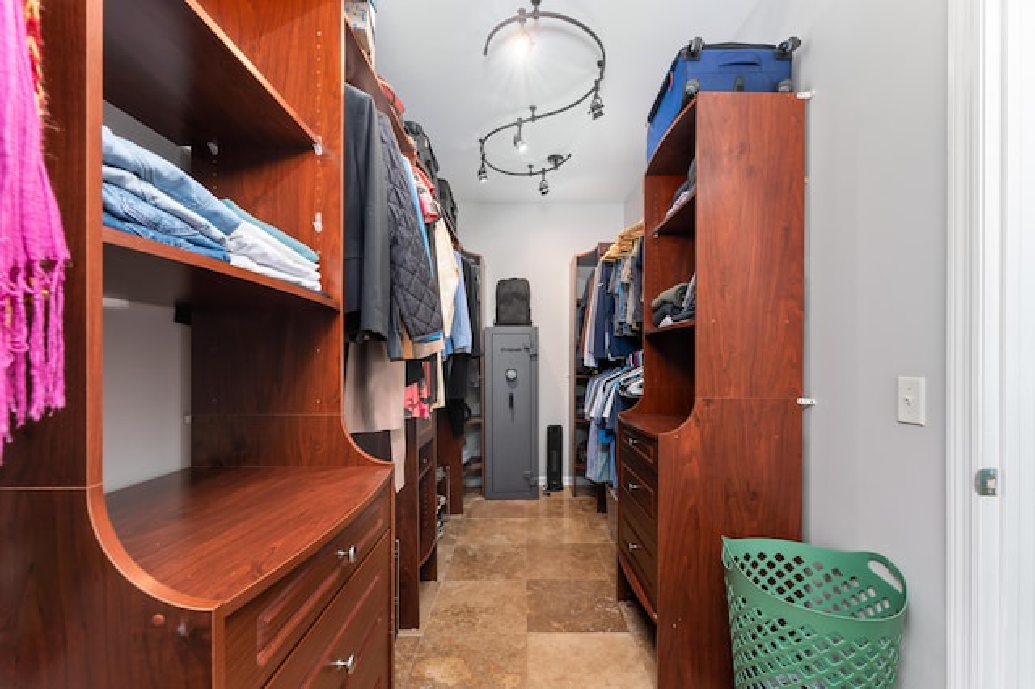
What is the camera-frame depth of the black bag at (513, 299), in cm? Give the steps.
Edges: (513, 277), (513, 326)
Real span across the line of sight ≈ 40.9 cm
Span in the image = 326 - 277 = 49 px
Focal length ≈ 400 px
Distance from the camera = focal length · real span / span in the image = 400 · 40.9 / 49 = 333.9 cm
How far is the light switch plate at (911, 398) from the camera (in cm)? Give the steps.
Edges: (911, 376), (911, 425)
Real span across the line of sight ≈ 11.6 cm
Span in the image = 425 - 376 = 49 px
Distance from the camera = focal length · real span / span in the image = 400 · 11.6 / 49 = 94.7 cm
